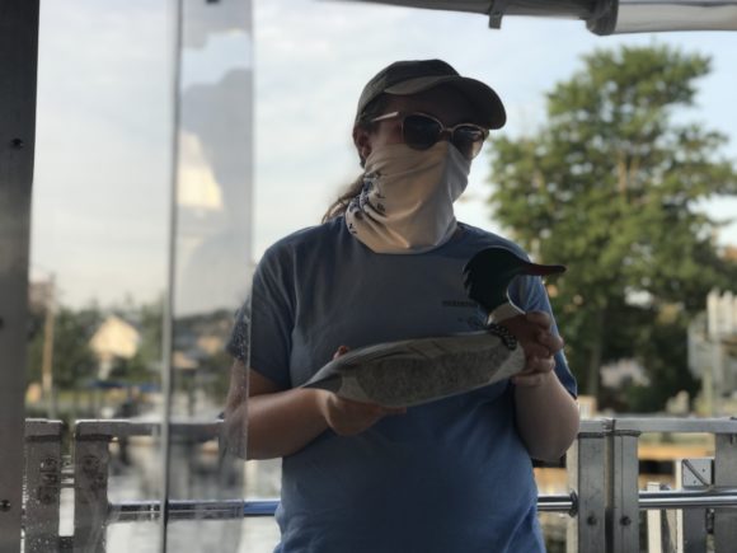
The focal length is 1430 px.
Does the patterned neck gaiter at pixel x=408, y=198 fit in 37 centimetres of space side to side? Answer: Yes.
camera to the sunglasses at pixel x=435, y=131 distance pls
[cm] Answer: Around 215.3 centimetres.
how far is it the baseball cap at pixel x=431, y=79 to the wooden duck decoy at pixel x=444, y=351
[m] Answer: Around 0.435 metres.
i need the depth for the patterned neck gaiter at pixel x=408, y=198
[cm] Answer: Around 216.7 centimetres.
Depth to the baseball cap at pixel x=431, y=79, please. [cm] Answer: Around 211.2 centimetres.
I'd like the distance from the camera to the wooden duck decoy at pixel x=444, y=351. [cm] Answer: Around 192.0 centimetres.
